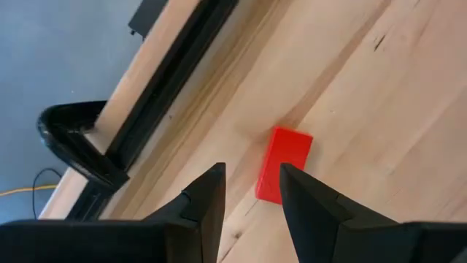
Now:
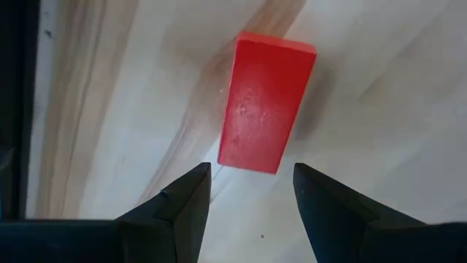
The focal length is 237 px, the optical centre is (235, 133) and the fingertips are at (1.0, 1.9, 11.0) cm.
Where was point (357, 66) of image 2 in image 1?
[333, 146]
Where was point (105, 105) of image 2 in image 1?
[187, 159]
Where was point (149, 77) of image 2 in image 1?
[221, 143]
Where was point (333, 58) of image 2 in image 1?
[320, 140]
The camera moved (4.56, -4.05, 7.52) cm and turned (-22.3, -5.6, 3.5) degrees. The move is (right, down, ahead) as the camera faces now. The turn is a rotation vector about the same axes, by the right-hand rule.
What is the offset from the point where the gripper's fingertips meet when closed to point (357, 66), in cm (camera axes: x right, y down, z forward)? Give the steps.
Match in image 1: (333, 146)
Lens distortion: small
Corrected for the turn = (333, 146) rotated by (22.3, 5.6, -3.5) degrees = (367, 41)
Disparity in y = 41 - 66 = -25 px
Pixels from centre = 41 - 133 = -92 px
Depth = (focal length * move down - pixels from centre * move ahead) / disparity = (237 * (-4.05) - (-92) * 7.52) / (-25) = (-959.85 - (-691.84)) / (-25) = -268.01 / (-25) = 10.7 cm
Right of the camera = (x - centre x) * depth / focal length = (357 - 235) * 10.7 / 237 = 5.5 cm
Down from the camera = (y - centre y) * depth / focal length = (66 - 133) * 10.7 / 237 = -3.0 cm
Offset = (right, down, depth) - fingertips = (5.5, -3.0, 10.7) - (1.0, 1.9, 11.0) = (4.5, -4.9, -0.3) cm
Is that point where the fingertips would close? no
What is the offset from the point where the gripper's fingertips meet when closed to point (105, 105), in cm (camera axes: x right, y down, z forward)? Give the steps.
Match in image 1: (187, 159)
Lens distortion: small
Corrected for the turn = (187, 159) rotated by (22.3, 5.6, -3.5) degrees = (209, 67)
Disparity in x = 209 - 105 = 104 px
Pixels from centre = 209 - 235 = -26 px
Depth = (focal length * move right - pixels from centre * move ahead) / disparity = (237 * 4.56 - (-26) * 7.52) / 104 = (1080.72 - (-195.52)) / 104 = 1276.24 / 104 = 12.3 cm
Right of the camera = (x - centre x) * depth / focal length = (105 - 235) * 12.3 / 237 = -6.7 cm
Down from the camera = (y - centre y) * depth / focal length = (105 - 133) * 12.3 / 237 = -1.5 cm
Offset = (right, down, depth) - fingertips = (-6.7, -1.5, 12.3) - (1.0, 1.9, 11.0) = (-7.7, -3.4, 1.3) cm
Is that point where the fingertips would close? no
